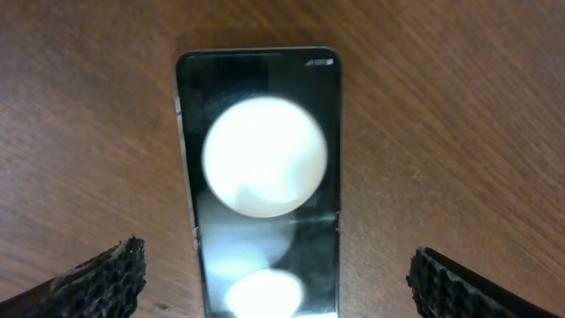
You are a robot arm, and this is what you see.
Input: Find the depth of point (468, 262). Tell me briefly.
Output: Point (468, 262) sits 17.8 cm from the camera.
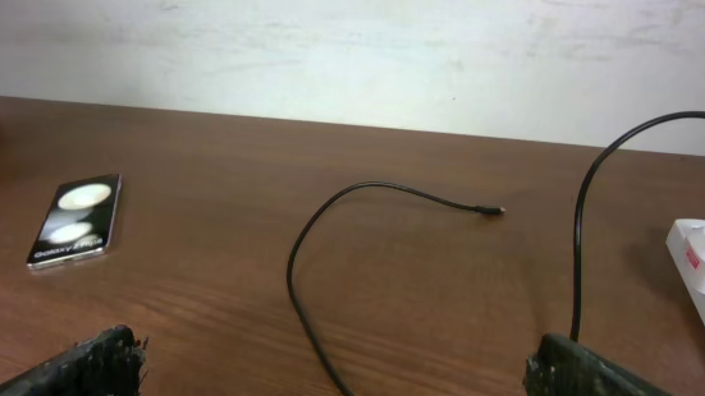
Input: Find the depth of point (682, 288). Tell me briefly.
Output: Point (682, 288) sits 33.5 cm from the camera.
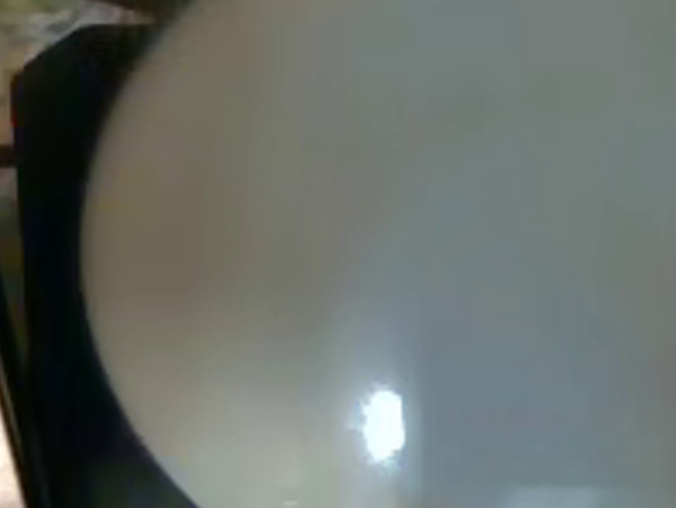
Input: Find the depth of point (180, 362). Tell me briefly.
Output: Point (180, 362) sits 7.9 cm from the camera.
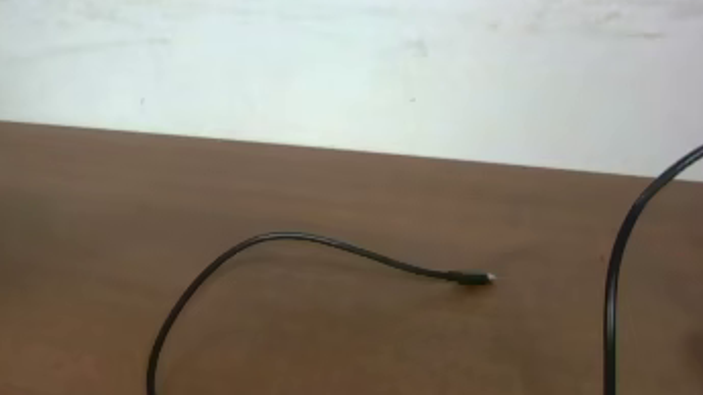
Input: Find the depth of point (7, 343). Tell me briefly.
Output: Point (7, 343) sits 35.9 cm from the camera.
